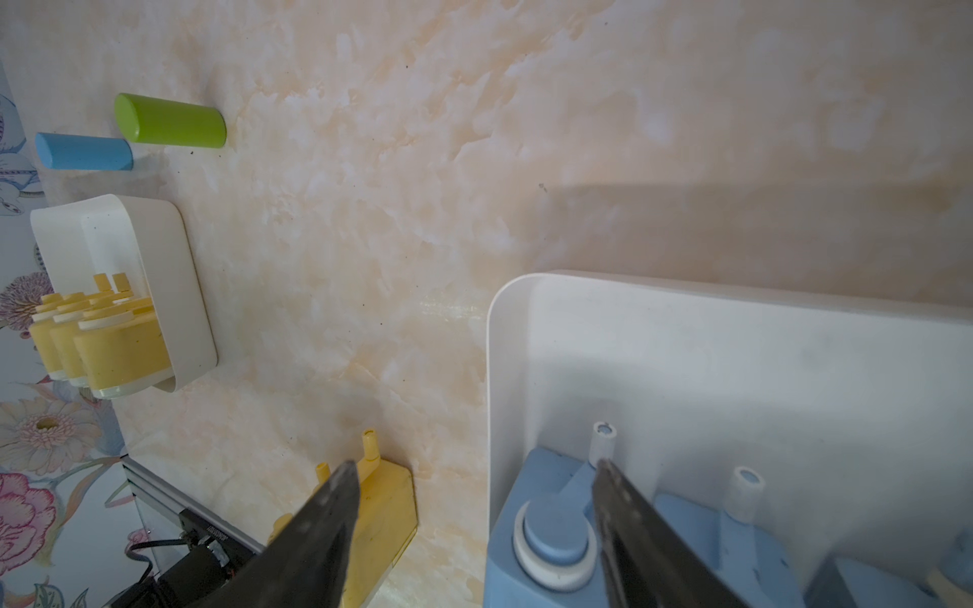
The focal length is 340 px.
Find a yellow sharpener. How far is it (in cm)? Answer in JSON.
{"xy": [386, 524], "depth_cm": 24.5}
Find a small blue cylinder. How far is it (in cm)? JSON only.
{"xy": [82, 153], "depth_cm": 32.0}
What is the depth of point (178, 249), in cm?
33.2
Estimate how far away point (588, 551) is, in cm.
14.2
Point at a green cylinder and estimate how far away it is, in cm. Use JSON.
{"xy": [153, 121], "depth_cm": 23.6}
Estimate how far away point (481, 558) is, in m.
0.260
